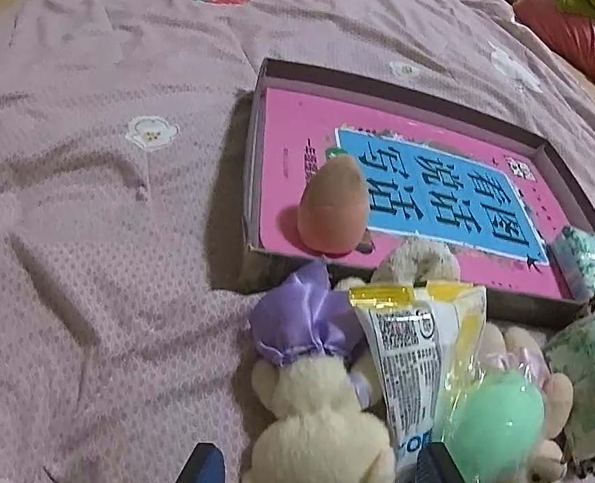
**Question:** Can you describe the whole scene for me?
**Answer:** Several items are gathered on a patterned fabric cover with pale flowers. A shallow box holds a pink and blue book or sheet with Chinese writing, and an egg-shaped item sits in it. In front are soft toys and a clear plastic package with a green item.

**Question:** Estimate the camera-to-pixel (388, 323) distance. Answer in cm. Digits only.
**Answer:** 16.0

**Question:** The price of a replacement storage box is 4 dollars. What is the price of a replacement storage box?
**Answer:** 4 dollars

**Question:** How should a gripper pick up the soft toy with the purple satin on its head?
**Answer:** Grip it gently around its plush body and avoid pulling on the satin.

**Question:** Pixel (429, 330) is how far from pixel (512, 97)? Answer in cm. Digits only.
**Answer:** 44.6

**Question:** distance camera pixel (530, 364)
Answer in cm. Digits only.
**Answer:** 19.7

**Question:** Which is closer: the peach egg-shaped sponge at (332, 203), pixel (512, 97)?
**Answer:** peach egg-shaped sponge at (332, 203)

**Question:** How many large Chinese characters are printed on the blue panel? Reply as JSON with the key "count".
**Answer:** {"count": 6}

